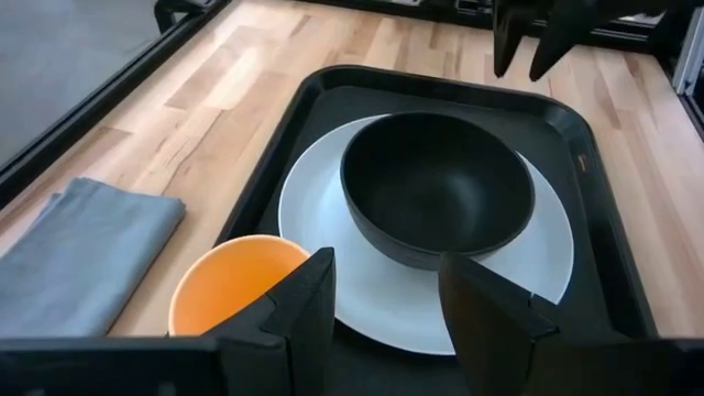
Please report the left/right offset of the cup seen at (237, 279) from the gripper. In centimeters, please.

left by 8.4

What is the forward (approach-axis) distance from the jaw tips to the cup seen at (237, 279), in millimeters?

95

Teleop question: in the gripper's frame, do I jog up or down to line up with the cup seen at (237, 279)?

down

